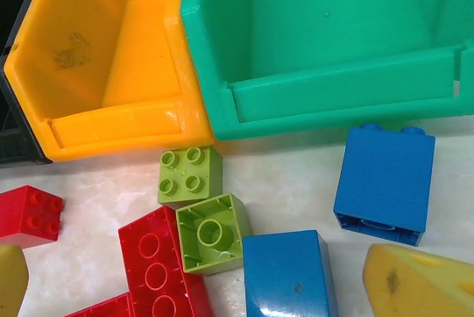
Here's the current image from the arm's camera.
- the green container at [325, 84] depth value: 15.3 cm
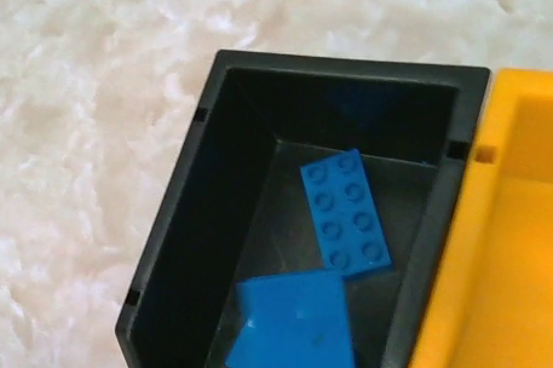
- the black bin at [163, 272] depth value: 21.8 cm
